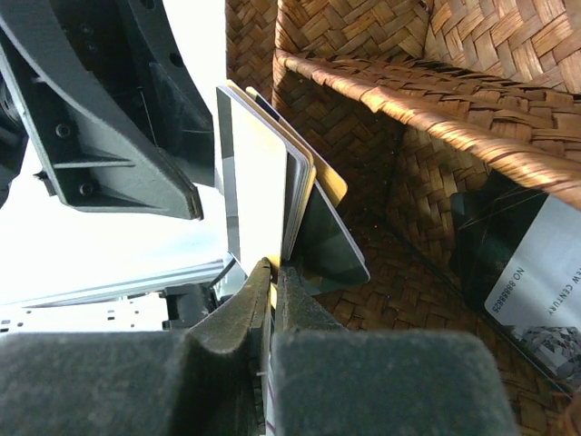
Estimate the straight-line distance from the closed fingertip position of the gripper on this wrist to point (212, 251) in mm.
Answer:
714

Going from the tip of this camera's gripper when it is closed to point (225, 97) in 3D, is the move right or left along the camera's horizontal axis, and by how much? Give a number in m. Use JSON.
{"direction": "left", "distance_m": 0.019}

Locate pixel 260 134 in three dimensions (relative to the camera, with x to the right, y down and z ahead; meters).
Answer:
(-0.011, -0.029, 0.119)

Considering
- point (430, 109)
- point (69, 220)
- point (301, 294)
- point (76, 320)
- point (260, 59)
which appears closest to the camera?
point (430, 109)

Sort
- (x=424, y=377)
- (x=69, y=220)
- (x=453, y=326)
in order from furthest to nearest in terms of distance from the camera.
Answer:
1. (x=69, y=220)
2. (x=453, y=326)
3. (x=424, y=377)

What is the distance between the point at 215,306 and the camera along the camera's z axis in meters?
0.51

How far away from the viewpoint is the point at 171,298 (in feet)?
1.56

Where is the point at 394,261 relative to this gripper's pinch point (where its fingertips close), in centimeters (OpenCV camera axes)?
(6.1, 0.3, 4.6)

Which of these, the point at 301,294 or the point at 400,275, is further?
the point at 400,275

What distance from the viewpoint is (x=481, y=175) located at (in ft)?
0.50

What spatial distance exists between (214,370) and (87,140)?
0.525 feet

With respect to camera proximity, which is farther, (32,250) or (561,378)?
(32,250)

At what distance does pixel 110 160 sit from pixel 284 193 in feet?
0.30

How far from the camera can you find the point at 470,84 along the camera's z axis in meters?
0.12

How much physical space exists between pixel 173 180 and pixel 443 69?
126mm

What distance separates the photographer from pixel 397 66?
15.5 centimetres

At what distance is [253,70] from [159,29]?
87mm

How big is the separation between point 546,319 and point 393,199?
10.4 cm

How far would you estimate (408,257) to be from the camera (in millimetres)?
200

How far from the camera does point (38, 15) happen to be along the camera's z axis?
0.14 metres

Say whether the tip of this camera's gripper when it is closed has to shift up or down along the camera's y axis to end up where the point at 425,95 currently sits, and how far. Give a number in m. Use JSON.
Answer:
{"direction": "up", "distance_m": 0.054}

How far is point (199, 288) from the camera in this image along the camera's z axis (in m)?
0.50

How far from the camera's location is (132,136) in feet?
0.49

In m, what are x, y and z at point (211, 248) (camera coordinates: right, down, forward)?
(-0.190, 0.065, 0.832)

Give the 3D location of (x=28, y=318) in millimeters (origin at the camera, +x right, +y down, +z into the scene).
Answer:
(-302, 111, 400)

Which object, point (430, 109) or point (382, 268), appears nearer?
point (430, 109)

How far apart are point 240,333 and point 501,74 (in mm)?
142
